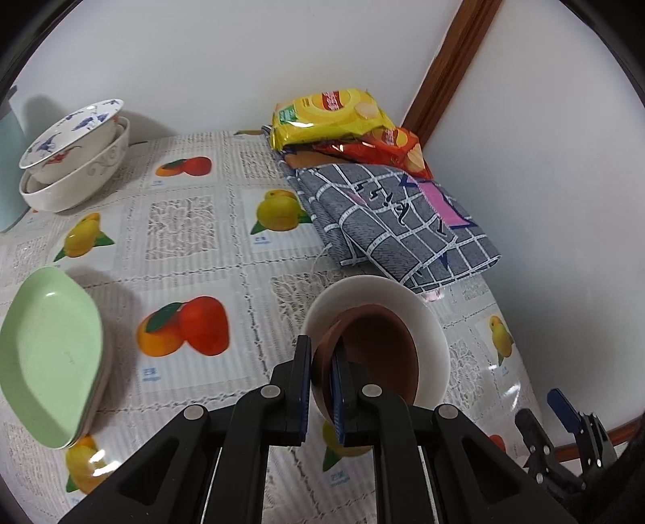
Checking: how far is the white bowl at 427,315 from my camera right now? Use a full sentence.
Along the camera's viewing axis, the white bowl at 427,315 is 0.191 m out.
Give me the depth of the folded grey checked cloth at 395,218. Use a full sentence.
The folded grey checked cloth at 395,218 sits 0.290 m from the camera.
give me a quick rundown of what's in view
A gripper is over a brown bowl and a white bowl on a fruit-print tablecloth, with more dishes on the left and snack packets on a checked cloth at the back.
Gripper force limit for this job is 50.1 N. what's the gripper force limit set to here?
The gripper force limit is 50.1 N.
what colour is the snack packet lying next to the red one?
mostly yellow
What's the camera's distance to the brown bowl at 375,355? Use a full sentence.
The depth at the brown bowl at 375,355 is 0.132 m.
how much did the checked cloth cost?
Can't tell the cloth's price from a photo.
